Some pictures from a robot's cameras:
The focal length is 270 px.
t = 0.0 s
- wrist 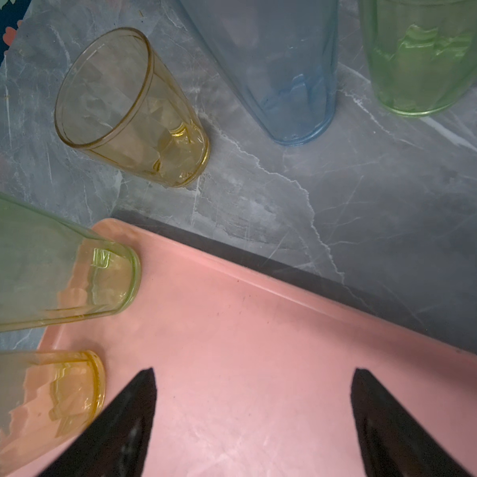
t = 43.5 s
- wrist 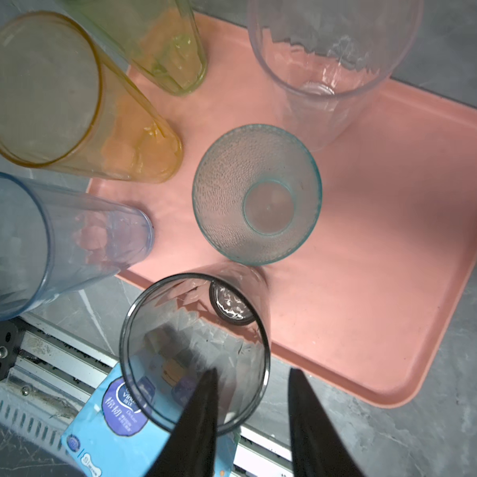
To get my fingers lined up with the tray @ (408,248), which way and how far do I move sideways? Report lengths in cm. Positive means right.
15.4
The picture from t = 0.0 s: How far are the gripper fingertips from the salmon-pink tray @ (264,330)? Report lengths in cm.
9.4
